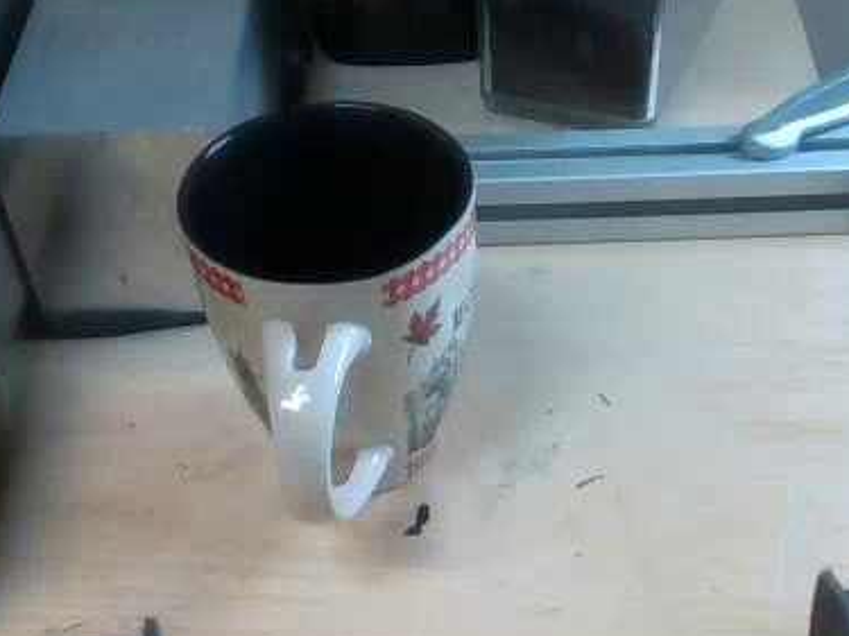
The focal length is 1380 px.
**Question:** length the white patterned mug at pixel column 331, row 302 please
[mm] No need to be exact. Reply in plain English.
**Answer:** It's about 115 mm long.

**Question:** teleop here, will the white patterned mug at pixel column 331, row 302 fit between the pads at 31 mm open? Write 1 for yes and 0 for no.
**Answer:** 0

